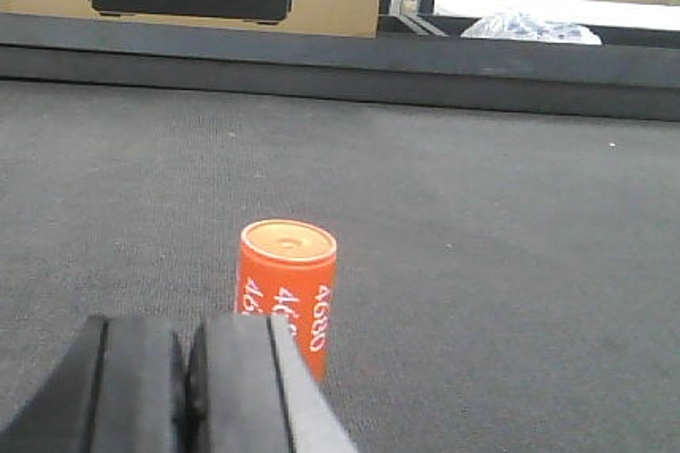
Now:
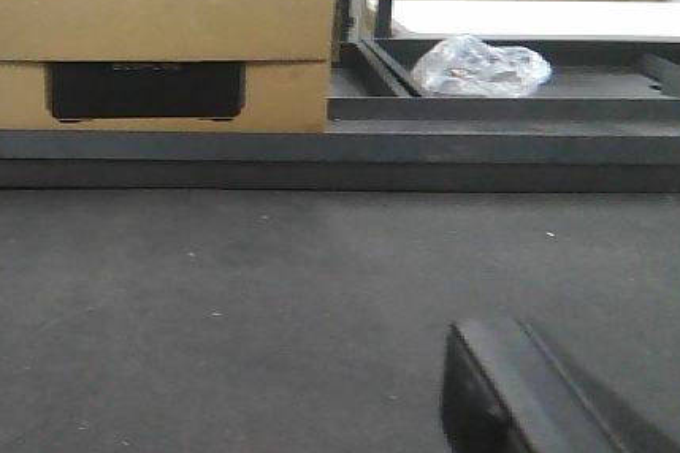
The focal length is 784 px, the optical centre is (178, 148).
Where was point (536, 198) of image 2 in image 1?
[594, 120]
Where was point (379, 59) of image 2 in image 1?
[422, 28]
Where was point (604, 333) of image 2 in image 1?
[675, 215]
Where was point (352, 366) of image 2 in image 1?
[404, 221]
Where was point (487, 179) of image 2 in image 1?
[543, 99]
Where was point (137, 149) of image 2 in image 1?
[178, 45]
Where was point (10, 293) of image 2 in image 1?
[44, 149]
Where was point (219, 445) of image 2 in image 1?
hidden
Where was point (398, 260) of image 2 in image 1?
[450, 152]
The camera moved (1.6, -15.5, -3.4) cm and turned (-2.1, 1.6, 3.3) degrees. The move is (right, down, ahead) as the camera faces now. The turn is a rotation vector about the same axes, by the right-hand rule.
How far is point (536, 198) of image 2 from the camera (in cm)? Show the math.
Match in image 1: (594, 120)
Lens distortion: small
With the camera's turn undone = (594, 120) rotated by (2.1, -1.6, -3.3) degrees = (564, 69)
Shift in y = 69 - 198 = -129 px
Pixels from centre = 69 - 148 = -79 px
Depth = (focal length * move down - pixels from centre * move ahead) / shift = (784 * (-15.5) - (-79) * (-3.4)) / (-129) = (-12152 - 268.6) / (-129) = -12420.6 / (-129) = 96.3 cm
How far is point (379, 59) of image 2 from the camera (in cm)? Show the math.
Match in image 1: (422, 28)
Lens distortion: small
With the camera's turn undone = (422, 28) rotated by (2.1, -1.6, -3.3) degrees = (392, -14)
Shift in y = -14 - 59 = -73 px
Pixels from centre = -14 - 148 = -162 px
Depth = (focal length * move down - pixels from centre * move ahead) / shift = (784 * (-15.5) - (-162) * (-3.4)) / (-73) = (-12152 - 550.8) / (-73) = -12702.8 / (-73) = 174.0 cm
